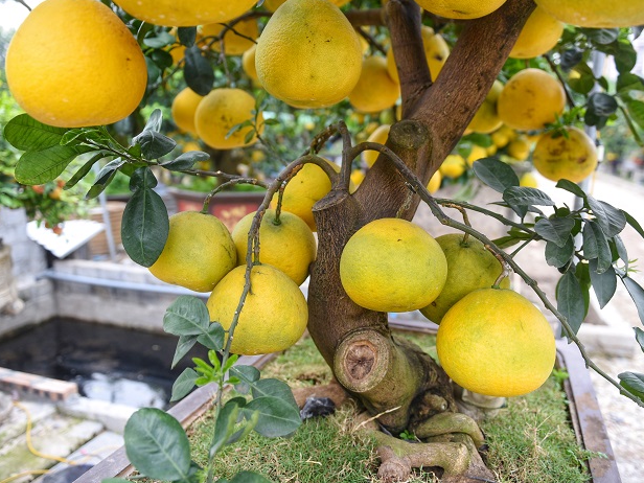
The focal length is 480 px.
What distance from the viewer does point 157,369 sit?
336cm

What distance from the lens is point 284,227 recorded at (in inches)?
35.5

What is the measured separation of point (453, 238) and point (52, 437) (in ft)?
7.80

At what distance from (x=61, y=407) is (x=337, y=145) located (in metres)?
6.31

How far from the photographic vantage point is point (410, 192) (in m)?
0.91

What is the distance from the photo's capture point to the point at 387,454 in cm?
107

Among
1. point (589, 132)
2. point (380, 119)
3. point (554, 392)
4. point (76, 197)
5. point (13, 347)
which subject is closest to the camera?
point (554, 392)

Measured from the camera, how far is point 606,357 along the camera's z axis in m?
2.69

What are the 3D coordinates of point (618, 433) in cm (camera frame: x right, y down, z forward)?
(131, 85, 213)

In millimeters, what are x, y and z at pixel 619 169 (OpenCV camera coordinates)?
(9285, -2235, 14871)

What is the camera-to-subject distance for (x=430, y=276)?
71cm

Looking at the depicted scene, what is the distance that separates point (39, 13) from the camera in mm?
473

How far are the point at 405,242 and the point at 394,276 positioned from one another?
6 centimetres

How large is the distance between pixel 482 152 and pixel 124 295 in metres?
2.96

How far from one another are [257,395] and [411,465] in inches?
23.3

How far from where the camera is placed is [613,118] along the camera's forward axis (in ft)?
4.65

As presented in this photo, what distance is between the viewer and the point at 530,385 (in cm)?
70

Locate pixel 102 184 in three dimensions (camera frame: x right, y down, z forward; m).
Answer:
(-0.34, -0.09, 0.75)

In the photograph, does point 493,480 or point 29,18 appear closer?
point 29,18

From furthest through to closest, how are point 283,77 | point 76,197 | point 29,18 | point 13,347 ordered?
1. point 13,347
2. point 76,197
3. point 283,77
4. point 29,18

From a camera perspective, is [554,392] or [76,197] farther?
[76,197]

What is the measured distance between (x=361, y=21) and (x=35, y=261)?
374 cm

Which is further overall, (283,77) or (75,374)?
(75,374)
